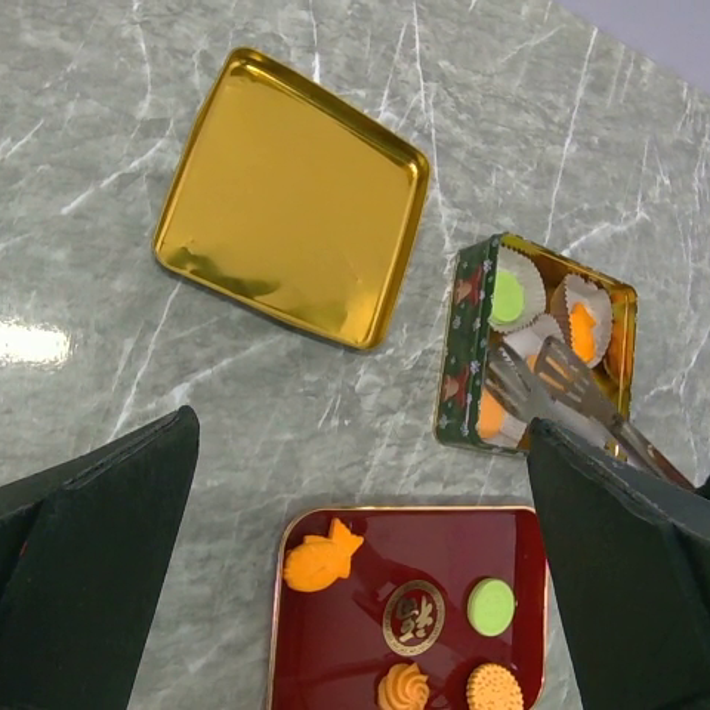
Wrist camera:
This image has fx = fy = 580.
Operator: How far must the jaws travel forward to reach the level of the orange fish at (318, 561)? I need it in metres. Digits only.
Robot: 0.060
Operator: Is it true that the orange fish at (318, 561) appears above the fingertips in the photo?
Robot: no
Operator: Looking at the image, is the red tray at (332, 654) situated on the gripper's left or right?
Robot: left
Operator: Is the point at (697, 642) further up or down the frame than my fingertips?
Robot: down
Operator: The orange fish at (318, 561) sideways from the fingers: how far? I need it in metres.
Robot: left: 0.039
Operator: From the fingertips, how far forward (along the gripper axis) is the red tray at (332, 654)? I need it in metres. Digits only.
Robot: 0.015
